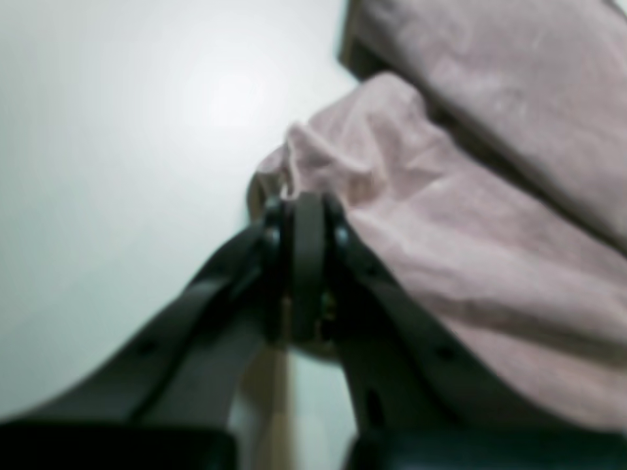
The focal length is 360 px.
Q1. Would you say point [158, 21] is behind point [486, 109], depth-wise, from the camera's view? (Y/N)
A1. N

Q2. Judging by depth only, is point [448, 161] nearer to the viewer than point [191, 187]? (Y/N)
A2. N

Q3. Along the viewing direction, how far away is point [304, 31] (centimeters)?
A3. 16.3

Q4. Point [428, 230] closer than 30 cm to the lens? (Y/N)
A4. Y

